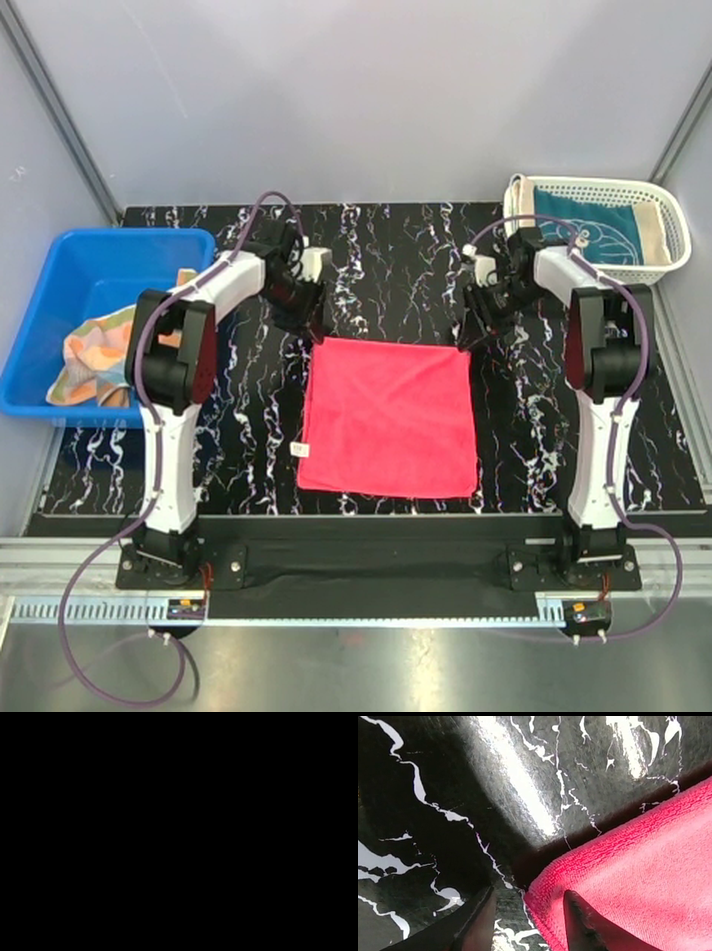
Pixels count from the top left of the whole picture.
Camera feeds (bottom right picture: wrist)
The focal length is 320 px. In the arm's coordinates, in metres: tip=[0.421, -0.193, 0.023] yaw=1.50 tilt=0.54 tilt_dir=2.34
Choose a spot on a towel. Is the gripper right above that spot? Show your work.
Towel: at (678, 869)
Spot straight below the gripper: (526, 892)
Gap right in the image ≈ 0.086 m
Gap up in the image ≈ 0.000 m
Image right, in the arm's axes = (cos(yaw), sin(yaw)) = (cos(1.50), sin(1.50)) = (0.071, 0.997)
Image up, in the arm's axes = (-sin(yaw), cos(yaw)) = (-0.997, 0.071)
Move = gap right × image right + gap up × image up = 0.086 × (0.071, 0.997) + 0.000 × (-0.997, 0.071) = (0.006, 0.086) m
Target = tip + move = (0.421, -0.193) + (0.006, 0.086) = (0.427, -0.107) m
Distance to move = √(0.006² + 0.086²) = 0.086 m
Lined up (within 0.02 m)? 0.086 ≥ 0.02, so no
